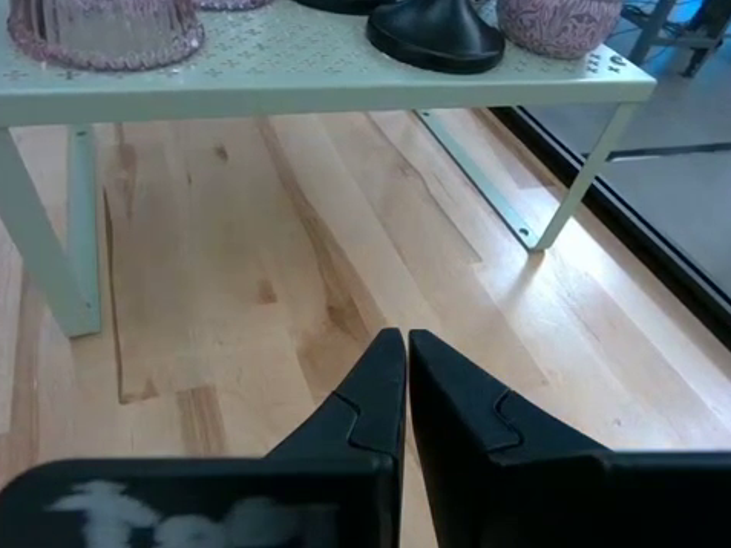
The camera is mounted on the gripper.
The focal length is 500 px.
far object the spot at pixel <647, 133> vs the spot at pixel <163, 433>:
spot at pixel <647, 133>
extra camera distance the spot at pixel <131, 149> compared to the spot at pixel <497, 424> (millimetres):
301
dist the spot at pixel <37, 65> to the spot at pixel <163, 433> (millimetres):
158
